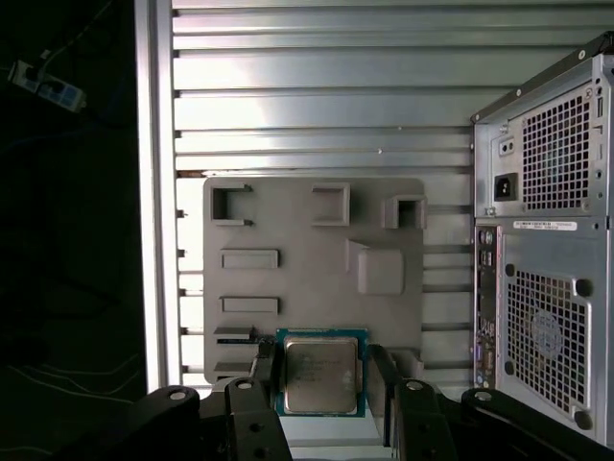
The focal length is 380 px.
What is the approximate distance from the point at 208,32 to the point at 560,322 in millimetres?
394

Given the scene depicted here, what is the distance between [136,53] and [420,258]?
35.2 centimetres

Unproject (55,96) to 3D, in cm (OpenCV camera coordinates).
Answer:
(-78.6, -44.4, 118.2)

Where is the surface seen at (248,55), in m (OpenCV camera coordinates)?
(-0.056, -0.182, 0.376)

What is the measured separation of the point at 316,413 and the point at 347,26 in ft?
1.18

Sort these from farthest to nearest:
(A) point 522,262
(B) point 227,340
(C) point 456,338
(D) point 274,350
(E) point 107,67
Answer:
1. (E) point 107,67
2. (C) point 456,338
3. (B) point 227,340
4. (A) point 522,262
5. (D) point 274,350

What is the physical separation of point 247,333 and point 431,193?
0.744 feet

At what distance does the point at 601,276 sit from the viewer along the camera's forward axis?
214mm

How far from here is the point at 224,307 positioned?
37.1 centimetres

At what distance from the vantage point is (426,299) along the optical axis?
384 millimetres

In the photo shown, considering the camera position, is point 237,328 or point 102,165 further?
point 102,165

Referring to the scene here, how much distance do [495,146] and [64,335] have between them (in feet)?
4.44

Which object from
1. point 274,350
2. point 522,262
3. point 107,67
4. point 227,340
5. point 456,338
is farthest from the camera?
point 107,67

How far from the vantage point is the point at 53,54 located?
1.18 metres

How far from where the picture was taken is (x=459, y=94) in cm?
37.5

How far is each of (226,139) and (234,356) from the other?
0.712 feet

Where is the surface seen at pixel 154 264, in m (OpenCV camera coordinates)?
(-0.152, 0.027, 0.383)

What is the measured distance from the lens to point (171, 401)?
9.6 cm

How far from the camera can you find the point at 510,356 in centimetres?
31.0

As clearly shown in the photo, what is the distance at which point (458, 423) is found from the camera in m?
0.10

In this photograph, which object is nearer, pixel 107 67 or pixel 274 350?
pixel 274 350

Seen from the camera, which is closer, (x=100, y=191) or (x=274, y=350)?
(x=274, y=350)

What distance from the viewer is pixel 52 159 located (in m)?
1.19
